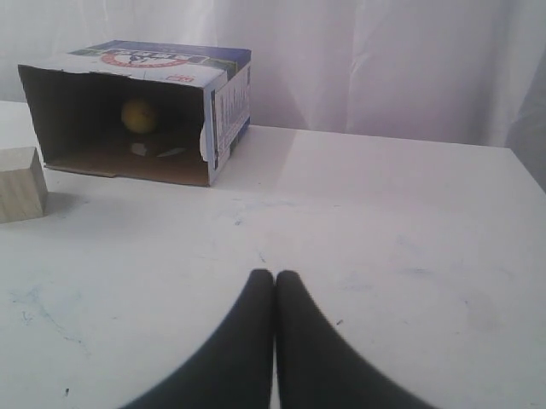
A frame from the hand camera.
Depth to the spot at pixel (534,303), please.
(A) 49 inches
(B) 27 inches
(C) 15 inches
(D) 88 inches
C
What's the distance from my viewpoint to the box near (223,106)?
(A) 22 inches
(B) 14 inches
A
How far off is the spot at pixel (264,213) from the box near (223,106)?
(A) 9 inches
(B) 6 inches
B
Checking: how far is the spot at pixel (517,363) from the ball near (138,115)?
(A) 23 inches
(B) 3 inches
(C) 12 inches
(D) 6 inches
A
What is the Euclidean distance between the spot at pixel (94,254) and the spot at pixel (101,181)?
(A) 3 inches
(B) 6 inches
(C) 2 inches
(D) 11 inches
B
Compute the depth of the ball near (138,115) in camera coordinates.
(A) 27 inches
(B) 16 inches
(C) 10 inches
A
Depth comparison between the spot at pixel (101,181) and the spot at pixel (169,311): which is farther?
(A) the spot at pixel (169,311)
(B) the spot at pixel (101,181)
B
